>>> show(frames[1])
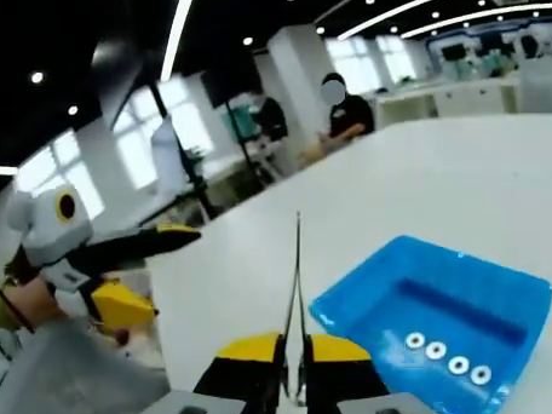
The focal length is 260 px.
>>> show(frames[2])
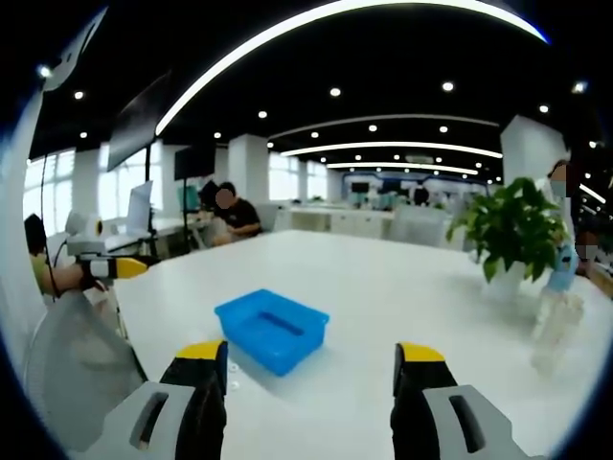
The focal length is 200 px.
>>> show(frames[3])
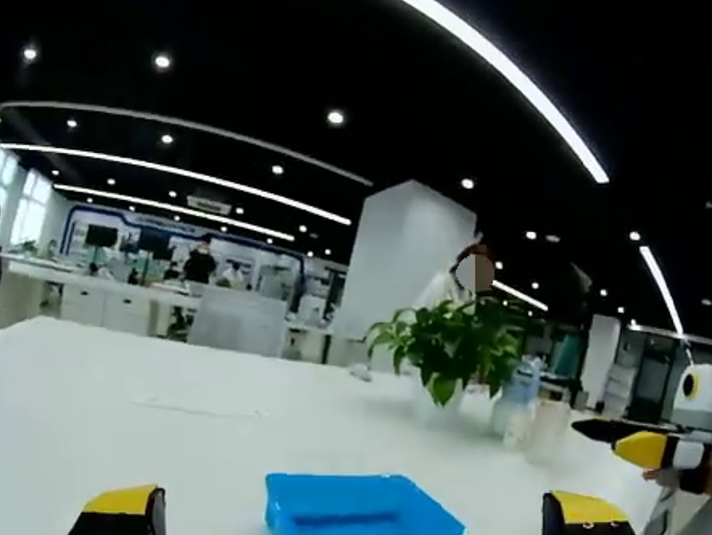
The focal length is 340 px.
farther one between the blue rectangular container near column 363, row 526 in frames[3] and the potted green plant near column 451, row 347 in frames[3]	The potted green plant
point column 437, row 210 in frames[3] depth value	3480 millimeters
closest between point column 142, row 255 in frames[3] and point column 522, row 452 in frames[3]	Point column 522, row 452 in frames[3]
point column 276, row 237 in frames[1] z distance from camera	484 millimeters
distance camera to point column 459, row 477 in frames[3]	460 millimeters
